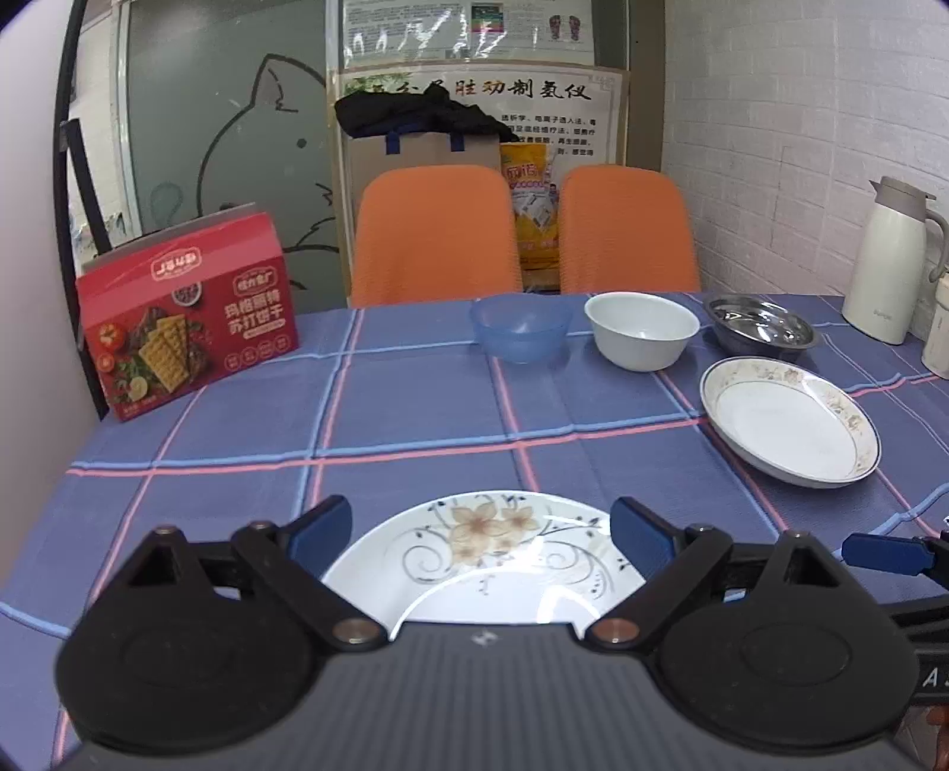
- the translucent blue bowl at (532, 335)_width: 85 mm
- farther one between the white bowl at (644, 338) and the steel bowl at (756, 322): the steel bowl
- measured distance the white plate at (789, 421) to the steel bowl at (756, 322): 173 mm
